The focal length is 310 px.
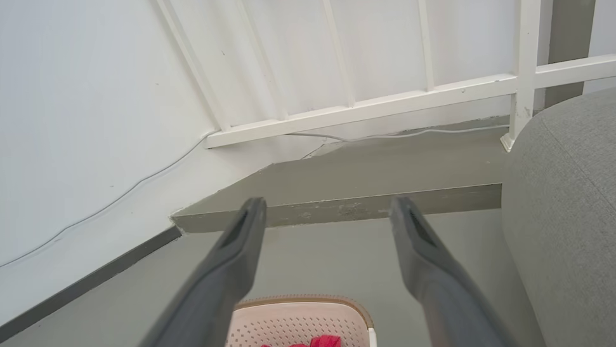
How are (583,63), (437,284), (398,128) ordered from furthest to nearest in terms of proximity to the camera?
(398,128)
(583,63)
(437,284)

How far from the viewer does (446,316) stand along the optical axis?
0.215ft

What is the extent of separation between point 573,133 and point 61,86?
38.69 inches

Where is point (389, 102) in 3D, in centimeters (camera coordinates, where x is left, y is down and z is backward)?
(-20.1, -17.2, -74.7)

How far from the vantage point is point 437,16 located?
0.838m

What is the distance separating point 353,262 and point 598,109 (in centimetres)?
50.2

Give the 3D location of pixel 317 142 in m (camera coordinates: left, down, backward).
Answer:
(-0.041, -0.116, -1.132)

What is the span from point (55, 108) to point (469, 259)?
3.248ft

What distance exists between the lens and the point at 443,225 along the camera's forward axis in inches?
27.42

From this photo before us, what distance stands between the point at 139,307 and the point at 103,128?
1.530 ft

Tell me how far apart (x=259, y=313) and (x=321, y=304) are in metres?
0.112

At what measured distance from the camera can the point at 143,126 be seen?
0.849 meters

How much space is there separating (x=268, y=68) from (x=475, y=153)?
0.568 meters

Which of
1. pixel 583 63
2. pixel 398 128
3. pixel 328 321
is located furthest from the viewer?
pixel 398 128

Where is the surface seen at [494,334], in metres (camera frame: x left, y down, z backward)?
(-0.037, 0.032, -0.058)

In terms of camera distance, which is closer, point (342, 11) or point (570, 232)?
point (570, 232)

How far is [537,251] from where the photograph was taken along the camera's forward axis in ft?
1.170

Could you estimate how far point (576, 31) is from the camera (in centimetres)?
74.7

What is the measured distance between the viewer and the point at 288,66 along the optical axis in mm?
997

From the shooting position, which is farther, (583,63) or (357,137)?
(357,137)

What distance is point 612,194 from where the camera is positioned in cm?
26.5

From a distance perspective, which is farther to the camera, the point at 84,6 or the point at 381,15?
the point at 381,15

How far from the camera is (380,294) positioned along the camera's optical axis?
60.2 centimetres
